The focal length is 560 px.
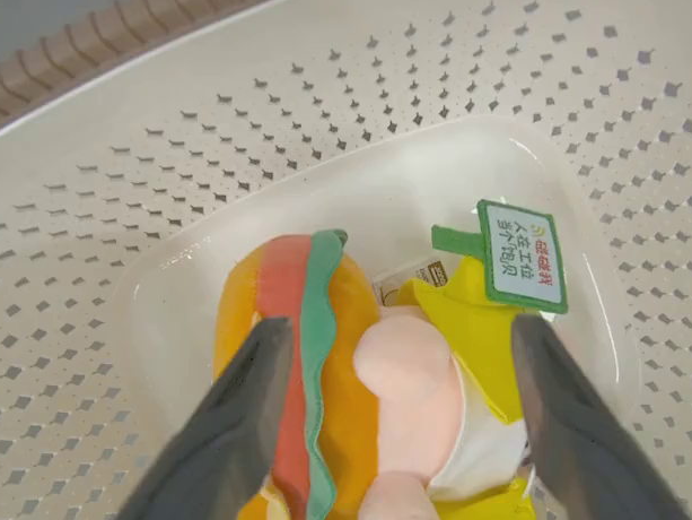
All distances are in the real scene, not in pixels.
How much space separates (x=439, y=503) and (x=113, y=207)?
0.18 meters

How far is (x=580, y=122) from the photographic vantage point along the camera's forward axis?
0.748ft

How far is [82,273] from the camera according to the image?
0.26 metres

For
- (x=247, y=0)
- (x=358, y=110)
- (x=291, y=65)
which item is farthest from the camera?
(x=358, y=110)

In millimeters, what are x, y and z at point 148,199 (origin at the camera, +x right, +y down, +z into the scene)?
(-85, -25, 252)

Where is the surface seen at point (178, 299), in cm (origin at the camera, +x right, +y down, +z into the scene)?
(-8.8, 2.1, 30.4)

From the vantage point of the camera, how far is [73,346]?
0.26m

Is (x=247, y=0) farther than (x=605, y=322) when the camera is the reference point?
No

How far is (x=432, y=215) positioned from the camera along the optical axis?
27.9 centimetres

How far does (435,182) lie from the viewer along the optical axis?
280 millimetres

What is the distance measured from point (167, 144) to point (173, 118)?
1.8cm

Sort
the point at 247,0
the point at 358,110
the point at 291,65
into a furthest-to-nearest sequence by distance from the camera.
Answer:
the point at 358,110 → the point at 291,65 → the point at 247,0

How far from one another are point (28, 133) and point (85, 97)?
22 mm

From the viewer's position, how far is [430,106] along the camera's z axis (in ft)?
0.82

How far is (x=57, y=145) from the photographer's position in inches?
7.32

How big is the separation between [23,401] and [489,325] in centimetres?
18.7

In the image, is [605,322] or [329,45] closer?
[329,45]

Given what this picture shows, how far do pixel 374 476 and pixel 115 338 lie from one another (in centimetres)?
15.1

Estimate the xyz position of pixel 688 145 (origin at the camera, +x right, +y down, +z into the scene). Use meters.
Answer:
(0.117, -0.040, 0.180)

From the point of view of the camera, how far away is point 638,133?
0.20 meters

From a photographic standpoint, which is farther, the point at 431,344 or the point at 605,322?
the point at 605,322

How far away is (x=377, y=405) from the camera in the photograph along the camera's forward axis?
0.690 ft

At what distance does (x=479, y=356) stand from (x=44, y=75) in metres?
0.16
